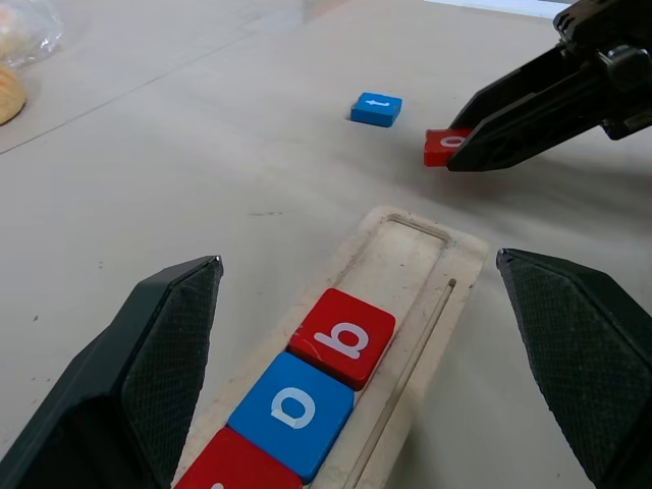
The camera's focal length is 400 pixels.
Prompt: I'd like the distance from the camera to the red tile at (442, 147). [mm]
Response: That's 219 millimeters.

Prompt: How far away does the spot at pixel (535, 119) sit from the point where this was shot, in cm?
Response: 17.8 centimeters.

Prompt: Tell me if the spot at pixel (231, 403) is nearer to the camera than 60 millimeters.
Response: No.

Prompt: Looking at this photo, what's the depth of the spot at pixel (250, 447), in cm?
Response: Approximately 11.7 centimeters.

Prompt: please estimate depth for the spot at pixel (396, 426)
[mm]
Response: Around 131 millimeters.

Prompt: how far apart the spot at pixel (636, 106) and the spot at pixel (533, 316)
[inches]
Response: approx 5.4 inches

